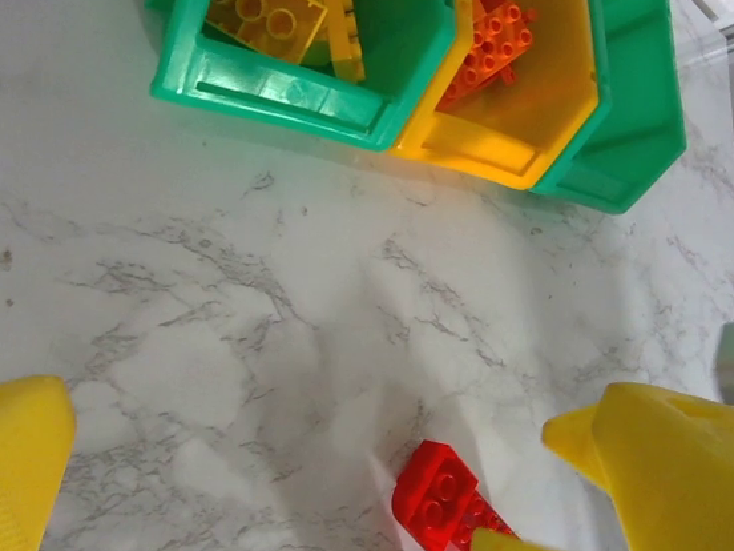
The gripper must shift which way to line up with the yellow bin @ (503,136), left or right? Confirmed: right.
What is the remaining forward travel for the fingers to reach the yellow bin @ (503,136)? The yellow bin @ (503,136): 22.6cm.
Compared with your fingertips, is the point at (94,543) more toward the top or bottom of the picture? The point at (94,543) is closer to the bottom edge than the fingertips.
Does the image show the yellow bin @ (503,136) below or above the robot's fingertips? The yellow bin @ (503,136) appears above the robot's fingertips in the image.
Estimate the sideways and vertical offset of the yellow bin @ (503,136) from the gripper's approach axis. You'd move 9.6cm to the right and 2.1cm down.
